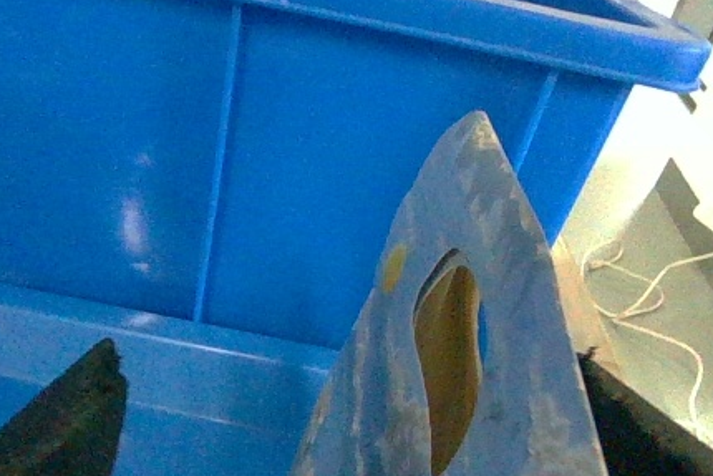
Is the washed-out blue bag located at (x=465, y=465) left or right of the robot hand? From what I can see, right.
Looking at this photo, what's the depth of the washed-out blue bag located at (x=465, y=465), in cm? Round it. That's 9 cm.
